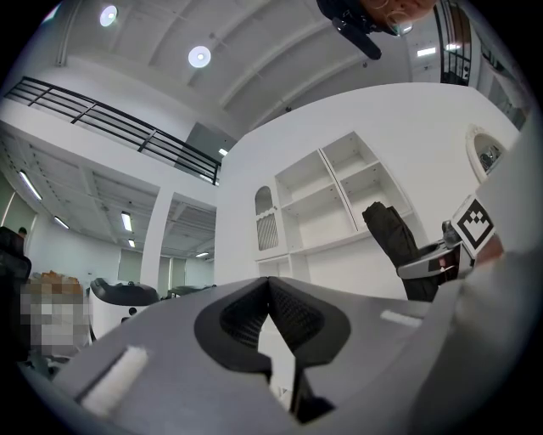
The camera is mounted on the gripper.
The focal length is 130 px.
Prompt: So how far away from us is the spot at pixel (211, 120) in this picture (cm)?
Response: Approximately 312.4 cm.

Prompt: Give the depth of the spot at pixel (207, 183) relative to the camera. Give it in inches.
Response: Approximately 87.1 in.

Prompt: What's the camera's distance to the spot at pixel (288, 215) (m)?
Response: Approximately 0.950 m.

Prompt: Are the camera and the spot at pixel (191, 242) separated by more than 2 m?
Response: Yes.

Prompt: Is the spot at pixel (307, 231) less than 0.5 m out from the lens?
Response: No.

